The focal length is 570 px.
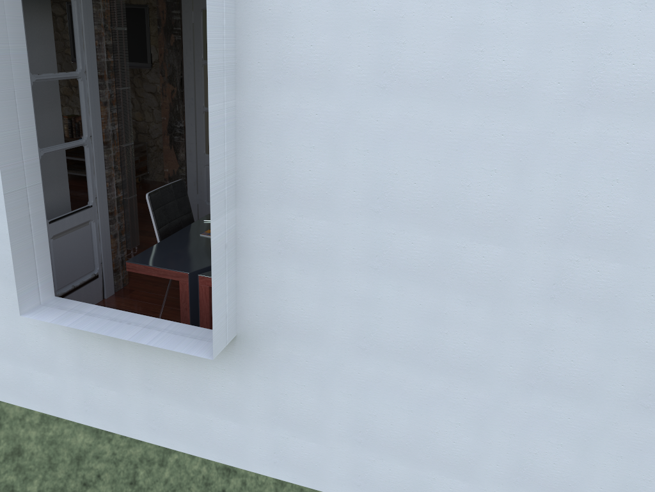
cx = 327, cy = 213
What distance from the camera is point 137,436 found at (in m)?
2.78

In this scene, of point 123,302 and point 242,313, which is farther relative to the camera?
point 123,302

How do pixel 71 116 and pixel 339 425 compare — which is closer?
pixel 339 425

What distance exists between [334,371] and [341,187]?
78 cm

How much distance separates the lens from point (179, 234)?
11.8ft

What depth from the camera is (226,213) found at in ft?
7.14

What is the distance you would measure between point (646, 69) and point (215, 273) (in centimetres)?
159

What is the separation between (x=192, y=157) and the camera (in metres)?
5.54

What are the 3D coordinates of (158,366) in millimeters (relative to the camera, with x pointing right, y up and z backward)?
(-779, -701, -2609)

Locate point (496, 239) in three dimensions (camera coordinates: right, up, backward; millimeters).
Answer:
(589, -89, -1971)

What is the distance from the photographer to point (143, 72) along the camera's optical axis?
6.86m

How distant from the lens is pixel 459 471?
2.28 metres

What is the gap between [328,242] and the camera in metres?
2.17

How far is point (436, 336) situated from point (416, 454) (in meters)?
0.56

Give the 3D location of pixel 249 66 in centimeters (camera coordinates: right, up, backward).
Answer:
(-28, 54, -206)

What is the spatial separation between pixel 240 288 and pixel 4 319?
136cm

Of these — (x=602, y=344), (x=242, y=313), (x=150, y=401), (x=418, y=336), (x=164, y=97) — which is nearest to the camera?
(x=602, y=344)

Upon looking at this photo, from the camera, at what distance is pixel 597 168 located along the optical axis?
5.93ft

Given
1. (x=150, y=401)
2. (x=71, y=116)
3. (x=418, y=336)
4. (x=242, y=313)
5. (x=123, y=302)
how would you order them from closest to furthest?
1. (x=418, y=336)
2. (x=242, y=313)
3. (x=150, y=401)
4. (x=123, y=302)
5. (x=71, y=116)

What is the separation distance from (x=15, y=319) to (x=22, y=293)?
414 mm

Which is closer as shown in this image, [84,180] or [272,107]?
[272,107]

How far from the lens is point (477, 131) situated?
189 cm

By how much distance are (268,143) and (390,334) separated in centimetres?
87
